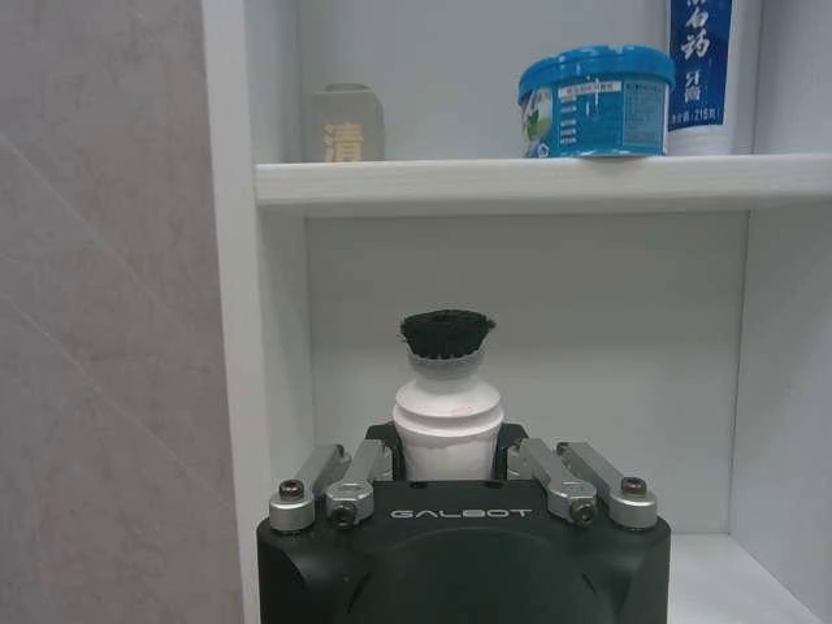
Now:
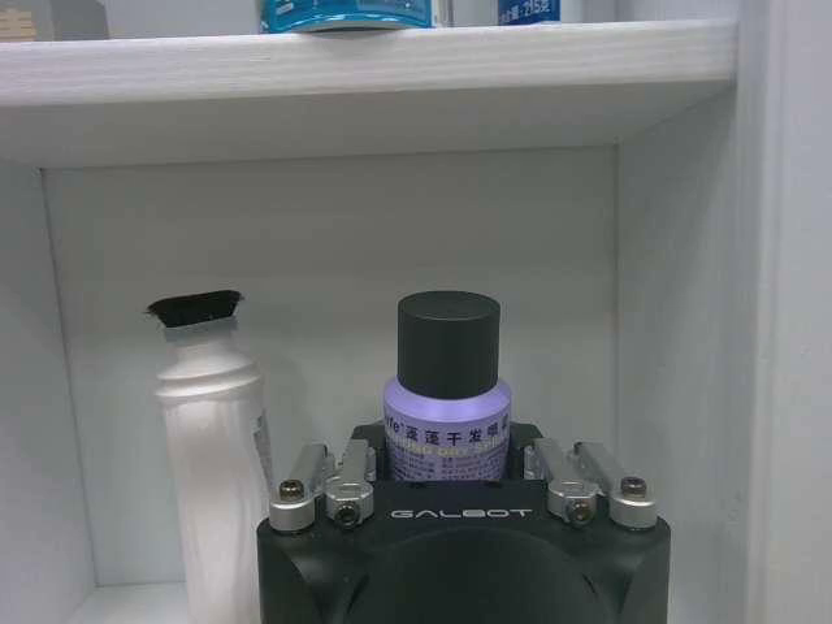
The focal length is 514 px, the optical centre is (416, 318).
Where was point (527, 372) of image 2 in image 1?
[649, 391]
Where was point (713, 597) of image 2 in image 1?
[816, 563]
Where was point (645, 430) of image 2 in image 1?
[750, 440]
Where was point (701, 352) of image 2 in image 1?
[809, 386]
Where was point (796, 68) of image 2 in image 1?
out of view
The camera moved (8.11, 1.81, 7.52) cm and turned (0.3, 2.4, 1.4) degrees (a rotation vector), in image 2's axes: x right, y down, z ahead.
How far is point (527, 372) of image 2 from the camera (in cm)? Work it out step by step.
Same point in image 1: (649, 391)
Lens distortion: small
With the camera's turn undone = (649, 391) rotated by (-0.3, -2.4, -1.4) degrees = (625, 387)
Disparity in x = 625 - 527 = 98 px
Pixels from centre = 625 - 416 = 209 px
Depth = (focal length * move right - pixels from centre * move ahead) / disparity = (514 * 8.11 - 209 * 7.52) / 98 = (4168.54 - 1571.68) / 98 = 2596.86 / 98 = 26.5 cm
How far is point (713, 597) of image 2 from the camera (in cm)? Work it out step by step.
Same point in image 1: (816, 563)
Lens distortion: small
With the camera's turn undone = (816, 563) rotated by (-0.3, -2.4, -1.4) degrees = (789, 549)
Disparity in x = 789 - 713 = 76 px
Pixels from centre = 789 - 416 = 373 px
Depth = (focal length * move right - pixels from centre * move ahead) / disparity = (514 * 8.11 - 373 * 7.52) / 76 = (4168.54 - 2804.96) / 76 = 1363.58 / 76 = 17.9 cm
